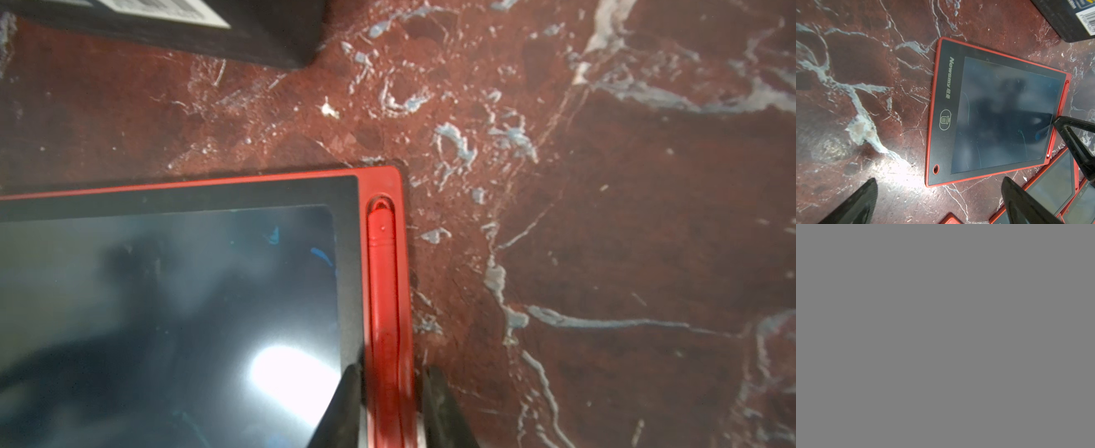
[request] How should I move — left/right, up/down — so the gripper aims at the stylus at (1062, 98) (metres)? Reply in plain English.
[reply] Relative to where the gripper currently aims, the stylus at (1062, 98) lies 0.195 metres to the right and 0.016 metres up.
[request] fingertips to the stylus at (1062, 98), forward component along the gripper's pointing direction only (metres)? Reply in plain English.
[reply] Moving straight along its axis, the tool tip reaches the level of the stylus at (1062, 98) after 0.123 metres.
